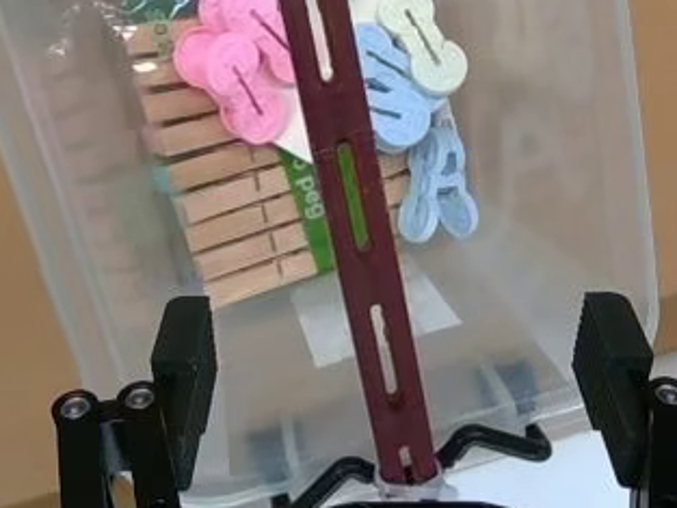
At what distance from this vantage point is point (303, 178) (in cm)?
38.1

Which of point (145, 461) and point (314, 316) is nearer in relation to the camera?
point (145, 461)

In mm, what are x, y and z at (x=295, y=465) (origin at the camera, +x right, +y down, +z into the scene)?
(-15, 72, 290)

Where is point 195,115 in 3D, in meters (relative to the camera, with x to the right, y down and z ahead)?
(-0.061, -0.060, 0.365)

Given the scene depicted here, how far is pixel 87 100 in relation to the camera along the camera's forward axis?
37.3 centimetres

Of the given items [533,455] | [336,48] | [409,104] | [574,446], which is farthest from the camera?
[574,446]

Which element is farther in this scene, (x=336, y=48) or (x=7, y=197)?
(x=7, y=197)

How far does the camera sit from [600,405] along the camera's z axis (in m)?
0.167

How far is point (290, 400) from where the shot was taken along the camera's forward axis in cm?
32.5

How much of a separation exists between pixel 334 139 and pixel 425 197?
16.0 cm

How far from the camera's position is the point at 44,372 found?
433 millimetres

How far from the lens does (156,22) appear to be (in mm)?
351

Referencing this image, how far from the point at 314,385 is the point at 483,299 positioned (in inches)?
3.27

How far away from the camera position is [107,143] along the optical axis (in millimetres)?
381

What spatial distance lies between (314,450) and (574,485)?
235mm

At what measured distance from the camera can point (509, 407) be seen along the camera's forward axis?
292 millimetres

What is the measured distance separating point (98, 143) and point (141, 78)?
0.040 m

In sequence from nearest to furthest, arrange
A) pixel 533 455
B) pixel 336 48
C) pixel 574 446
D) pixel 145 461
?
pixel 145 461
pixel 336 48
pixel 533 455
pixel 574 446

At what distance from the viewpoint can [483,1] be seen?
0.399m

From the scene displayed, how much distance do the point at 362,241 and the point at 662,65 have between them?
265mm

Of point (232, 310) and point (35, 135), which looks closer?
point (35, 135)

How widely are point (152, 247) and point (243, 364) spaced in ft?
0.278

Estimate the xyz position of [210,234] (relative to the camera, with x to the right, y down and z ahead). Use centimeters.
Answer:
(-5.6, -0.9, 37.5)
